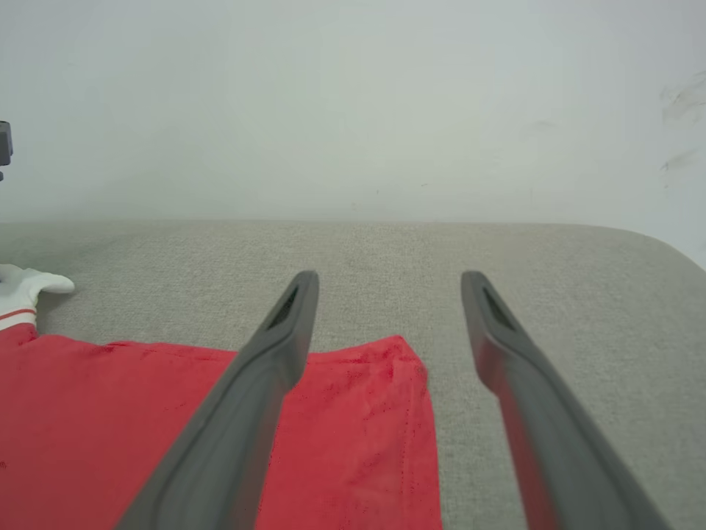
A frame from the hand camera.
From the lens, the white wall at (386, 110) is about 48.0 cm away.
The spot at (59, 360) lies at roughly 24.4 cm from the camera.
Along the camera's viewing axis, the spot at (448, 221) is 55.7 cm out.
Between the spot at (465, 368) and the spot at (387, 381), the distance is 5.4 cm.
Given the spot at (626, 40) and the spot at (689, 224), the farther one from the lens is the spot at (689, 224).
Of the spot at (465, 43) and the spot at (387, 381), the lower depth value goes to the spot at (387, 381).
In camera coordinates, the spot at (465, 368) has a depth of 22.3 cm.
